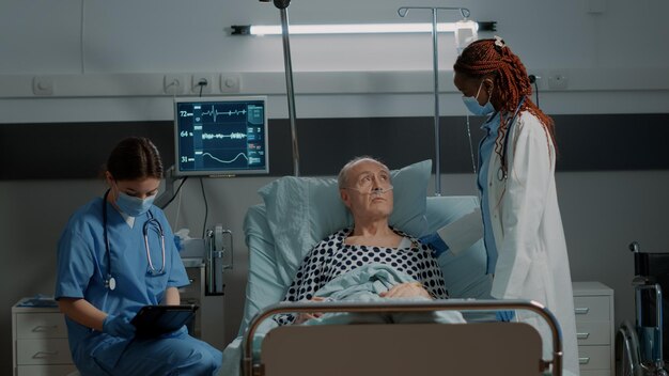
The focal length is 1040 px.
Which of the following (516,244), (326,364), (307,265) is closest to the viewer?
(326,364)

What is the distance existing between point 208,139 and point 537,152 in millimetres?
1869

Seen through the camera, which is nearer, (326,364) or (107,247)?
(326,364)

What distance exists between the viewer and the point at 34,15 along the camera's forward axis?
195 inches

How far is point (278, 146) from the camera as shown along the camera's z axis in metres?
5.03

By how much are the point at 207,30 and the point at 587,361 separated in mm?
2331

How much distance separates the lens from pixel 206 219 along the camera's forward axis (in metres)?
5.05

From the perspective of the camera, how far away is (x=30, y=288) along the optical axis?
198 inches

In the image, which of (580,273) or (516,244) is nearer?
(516,244)

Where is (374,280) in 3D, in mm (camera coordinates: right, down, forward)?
(135, 310, 3504)

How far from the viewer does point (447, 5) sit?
5027 millimetres

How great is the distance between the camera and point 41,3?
496cm

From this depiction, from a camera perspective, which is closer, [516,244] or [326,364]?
[326,364]

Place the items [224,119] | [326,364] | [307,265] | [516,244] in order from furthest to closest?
[224,119]
[307,265]
[516,244]
[326,364]

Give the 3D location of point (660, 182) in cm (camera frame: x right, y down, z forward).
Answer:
(162, -3, 518)

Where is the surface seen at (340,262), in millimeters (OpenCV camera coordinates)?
(21, 262, 3676)

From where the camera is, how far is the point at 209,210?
5055 millimetres

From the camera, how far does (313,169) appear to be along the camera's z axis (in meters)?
5.03

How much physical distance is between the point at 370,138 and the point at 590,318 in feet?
4.35

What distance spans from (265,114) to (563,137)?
59.4 inches

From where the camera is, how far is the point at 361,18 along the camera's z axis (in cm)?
504

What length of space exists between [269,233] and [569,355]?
131cm

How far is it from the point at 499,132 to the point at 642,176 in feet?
6.98
